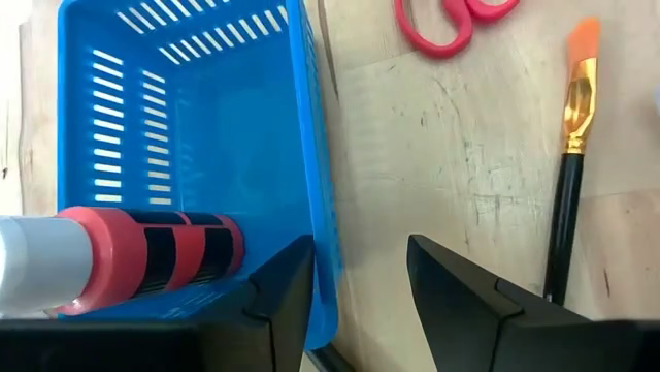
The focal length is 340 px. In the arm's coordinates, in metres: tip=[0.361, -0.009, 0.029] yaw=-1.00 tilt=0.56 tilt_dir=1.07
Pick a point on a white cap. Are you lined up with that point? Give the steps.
White cap: pixel (44, 243)
Going straight down, the gripper lands at: (384, 243)
Gap right in the picture: about -0.074 m
Gap up in the picture: about 0.002 m
Picture right, in the arm's axes = (cos(yaw), sin(yaw)) = (cos(-1.00), sin(-1.00)) = (0.540, -0.841)
Picture up, in the arm's axes = (-sin(yaw), cos(yaw)) = (0.841, 0.540)
Move = gap right * picture right + gap up * picture up = -0.074 * (0.540, -0.841) + 0.002 * (0.841, 0.540) = (-0.038, 0.063) m
New position = tip + move = (0.361, -0.009) + (-0.038, 0.063) = (0.323, 0.054) m
Length of the move = sqrt((-0.038)^2 + 0.063^2) = 0.074 m
Lined up (within 0.02 m)? 0.074 >= 0.02, so no
